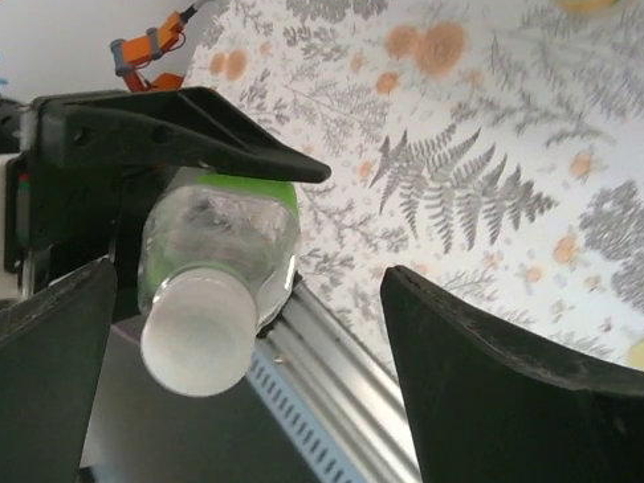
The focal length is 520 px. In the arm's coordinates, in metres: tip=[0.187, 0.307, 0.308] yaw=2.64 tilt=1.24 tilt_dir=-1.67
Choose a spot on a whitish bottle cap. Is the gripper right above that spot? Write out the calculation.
Whitish bottle cap: pixel (199, 334)
Going straight down, the gripper lands at: (590, 293)
Error right in the picture ≈ -0.007 m
Error up in the picture ≈ -0.017 m
Picture right, in the arm's axes = (cos(yaw), sin(yaw)) = (cos(2.64), sin(2.64)) = (-0.877, 0.481)
Picture up, in the arm's axes = (-sin(yaw), cos(yaw)) = (-0.481, -0.877)
Move = error right × picture right + error up × picture up = -0.007 × (-0.877, 0.481) + (-0.017) × (-0.481, -0.877) = (0.014, 0.012) m
Target = tip + move = (0.187, 0.307) + (0.014, 0.012) = (0.201, 0.319) m
Length of the move = √(0.014² + 0.012²) = 0.018 m
Lined up (within 0.02 m)? 0.018 < 0.02, so yes
